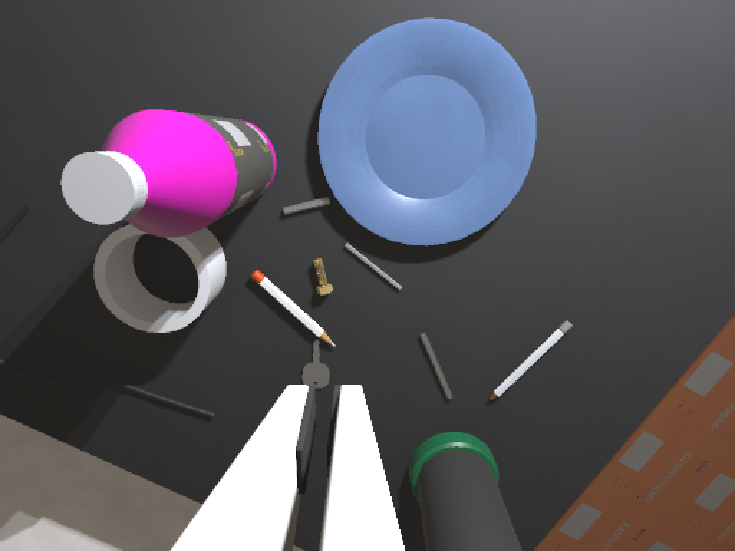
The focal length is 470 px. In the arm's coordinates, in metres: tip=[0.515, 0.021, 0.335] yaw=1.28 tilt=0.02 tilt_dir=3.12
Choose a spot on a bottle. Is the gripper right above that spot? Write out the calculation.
Bottle: pixel (170, 172)
Spot straight below the gripper: (353, 216)
Error right in the picture: about -0.084 m
Error up in the picture: about 0.049 m
Picture right, in the arm's axes = (cos(yaw), sin(yaw)) = (cos(1.28), sin(1.28)) = (0.287, 0.958)
Picture up, in the arm's axes = (-sin(yaw), cos(yaw)) = (-0.958, 0.287)
Move = error right * picture right + error up * picture up = -0.084 * (0.287, 0.958) + 0.049 * (-0.958, 0.287) = (-0.071, -0.066) m
New position = tip + move = (0.515, 0.021) + (-0.071, -0.066) = (0.444, -0.045) m
Length of the move = sqrt((-0.071)^2 + (-0.066)^2) = 0.097 m
Lined up (within 0.02 m)? 0.097 >= 0.02, so no
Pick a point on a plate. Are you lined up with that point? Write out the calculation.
Plate: pixel (427, 131)
Spot straight below the gripper: (353, 216)
Error right in the picture: about 0.061 m
Error up in the picture: about 0.071 m
Picture right, in the arm's axes = (cos(yaw), sin(yaw)) = (cos(1.28), sin(1.28)) = (0.287, 0.958)
Picture up, in the arm's axes = (-sin(yaw), cos(yaw)) = (-0.958, 0.287)
Move = error right * picture right + error up * picture up = 0.061 * (0.287, 0.958) + 0.071 * (-0.958, 0.287) = (-0.051, 0.079) m
New position = tip + move = (0.515, 0.021) + (-0.051, 0.079) = (0.464, 0.100) m
Length of the move = sqrt((-0.051)^2 + 0.079^2) = 0.094 m
Lined up (within 0.02 m)? 0.094 >= 0.02, so no
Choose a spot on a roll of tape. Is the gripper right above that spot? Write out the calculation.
Roll of tape: pixel (138, 299)
Spot straight below the gripper: (353, 216)
Error right in the picture: about -0.191 m
Error up in the picture: about -0.074 m
Picture right, in the arm's axes = (cos(yaw), sin(yaw)) = (cos(1.28), sin(1.28)) = (0.287, 0.958)
Picture up, in the arm's axes = (-sin(yaw), cos(yaw)) = (-0.958, 0.287)
Move = error right * picture right + error up * picture up = -0.191 * (0.287, 0.958) + (-0.074) * (-0.958, 0.287) = (0.016, -0.204) m
New position = tip + move = (0.515, 0.021) + (0.016, -0.204) = (0.531, -0.183) m
Length of the move = sqrt(0.016^2 + (-0.204)^2) = 0.205 m
Lined up (within 0.02 m)? 0.205 >= 0.02, so no
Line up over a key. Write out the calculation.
Key: pixel (316, 369)
Spot straight below the gripper: (353, 216)
Error right in the picture: about -0.037 m
Error up in the picture: about -0.152 m
Picture right, in the arm's axes = (cos(yaw), sin(yaw)) = (cos(1.28), sin(1.28)) = (0.287, 0.958)
Picture up, in the arm's axes = (-sin(yaw), cos(yaw)) = (-0.958, 0.287)
Move = error right * picture right + error up * picture up = -0.037 * (0.287, 0.958) + (-0.152) * (-0.958, 0.287) = (0.135, -0.079) m
New position = tip + move = (0.515, 0.021) + (0.135, -0.079) = (0.650, -0.058) m
Length of the move = sqrt(0.135^2 + (-0.079)^2) = 0.156 m
Already lined up (within 0.02 m)? 0.156 >= 0.02, so no
